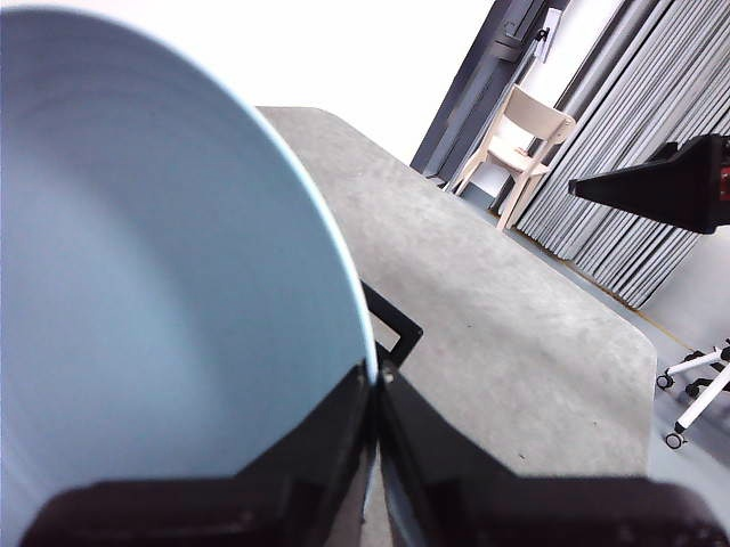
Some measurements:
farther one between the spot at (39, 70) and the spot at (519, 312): The spot at (519, 312)
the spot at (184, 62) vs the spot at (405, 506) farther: The spot at (184, 62)
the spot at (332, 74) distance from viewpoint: 107 centimeters
